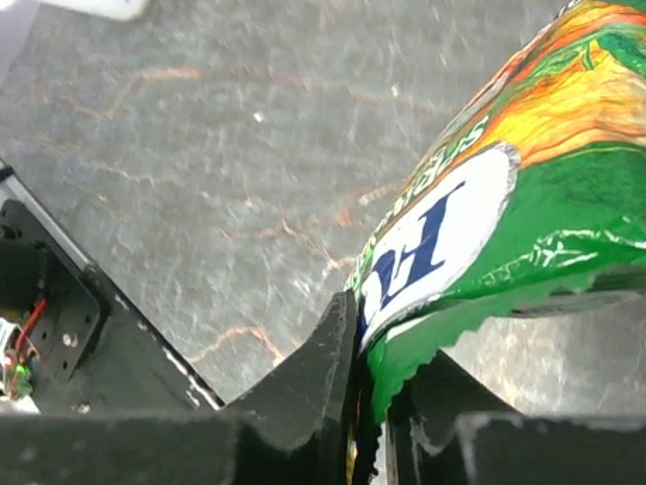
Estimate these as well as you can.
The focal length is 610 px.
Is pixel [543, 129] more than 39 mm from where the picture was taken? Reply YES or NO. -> YES.
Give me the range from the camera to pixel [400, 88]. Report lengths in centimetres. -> 34.0 cm.
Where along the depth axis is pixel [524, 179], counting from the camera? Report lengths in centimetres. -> 8.7 cm.
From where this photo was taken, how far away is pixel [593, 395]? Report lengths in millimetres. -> 247 mm.
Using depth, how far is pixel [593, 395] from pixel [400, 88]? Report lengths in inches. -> 7.5 in.
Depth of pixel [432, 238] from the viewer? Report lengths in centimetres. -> 9.7 cm.
